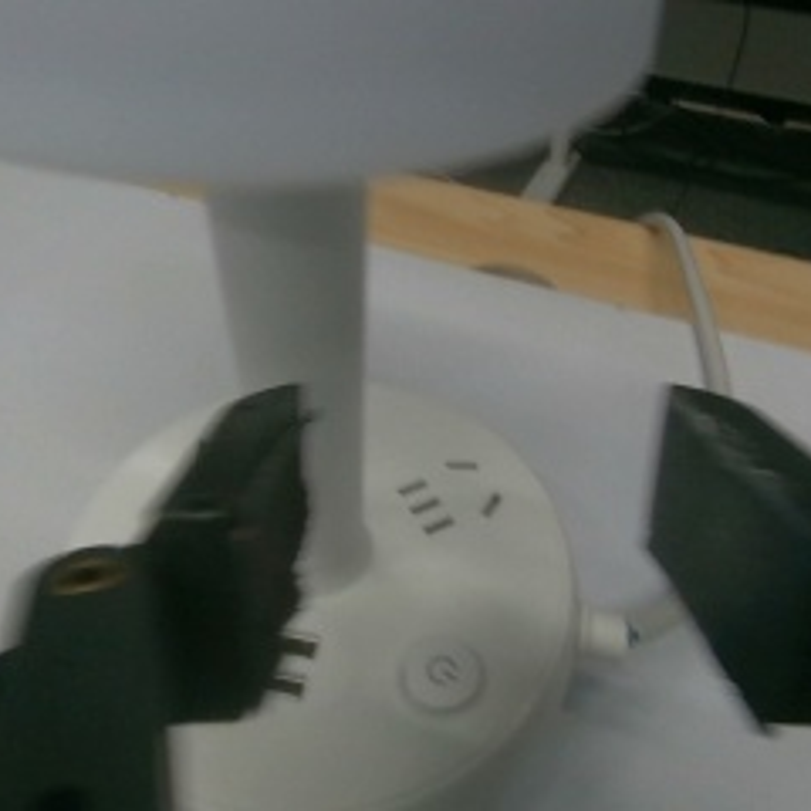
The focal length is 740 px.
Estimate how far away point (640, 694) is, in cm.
17.8
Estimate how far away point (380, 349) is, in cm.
26.5
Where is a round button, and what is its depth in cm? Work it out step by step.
Pixel: (440, 670)
Edges: (403, 675), (484, 675)
Size in the image = 484 - 403 = 81 px
True size ≈ 1.6 cm
Depth = focal length · true size / size in the image = 740 · 1.6 / 81 = 14.6 cm
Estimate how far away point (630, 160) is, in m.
1.776
